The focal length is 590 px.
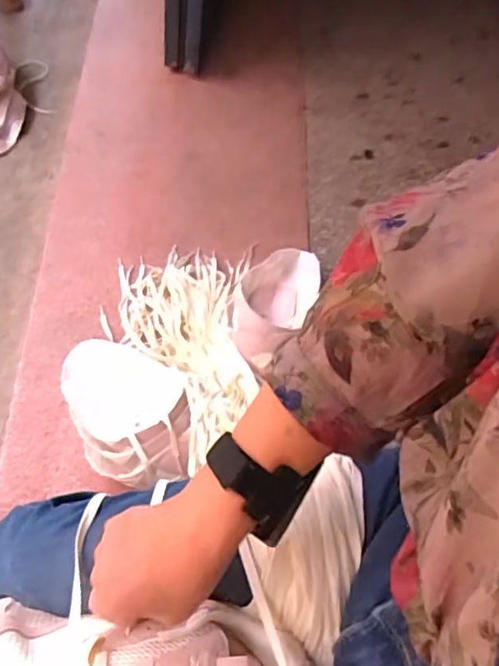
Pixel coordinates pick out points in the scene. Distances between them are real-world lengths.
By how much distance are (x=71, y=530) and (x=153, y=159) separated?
1.026 metres

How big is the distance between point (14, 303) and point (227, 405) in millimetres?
494

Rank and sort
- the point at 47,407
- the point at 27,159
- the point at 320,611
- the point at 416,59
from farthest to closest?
the point at 416,59
the point at 27,159
the point at 47,407
the point at 320,611

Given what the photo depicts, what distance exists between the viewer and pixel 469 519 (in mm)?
243

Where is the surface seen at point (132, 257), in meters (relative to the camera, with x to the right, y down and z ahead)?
(-0.230, -0.131, 1.142)

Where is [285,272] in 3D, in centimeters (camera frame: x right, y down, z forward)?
(6.0, -9.8, 110.9)

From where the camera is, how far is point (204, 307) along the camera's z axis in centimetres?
108.2

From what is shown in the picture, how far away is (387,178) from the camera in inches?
54.47

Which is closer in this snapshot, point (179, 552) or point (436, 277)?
point (436, 277)

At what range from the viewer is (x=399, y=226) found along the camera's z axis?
31.2cm

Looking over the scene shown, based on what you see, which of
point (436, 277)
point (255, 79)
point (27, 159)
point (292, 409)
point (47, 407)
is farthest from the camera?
point (255, 79)

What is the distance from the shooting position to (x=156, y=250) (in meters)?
1.158

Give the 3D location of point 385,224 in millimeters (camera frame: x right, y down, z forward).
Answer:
(67, -51, 316)

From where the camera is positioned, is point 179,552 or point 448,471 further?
point 179,552

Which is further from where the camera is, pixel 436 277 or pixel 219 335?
pixel 219 335

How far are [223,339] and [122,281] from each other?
235 mm

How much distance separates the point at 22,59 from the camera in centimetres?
143.4

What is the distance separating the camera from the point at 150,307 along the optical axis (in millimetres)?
1073

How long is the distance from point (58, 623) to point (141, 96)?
48.22 inches

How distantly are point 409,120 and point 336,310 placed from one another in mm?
1316

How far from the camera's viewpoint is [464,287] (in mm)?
271

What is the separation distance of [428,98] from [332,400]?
142.3 centimetres

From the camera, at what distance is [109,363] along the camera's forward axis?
35.32 inches
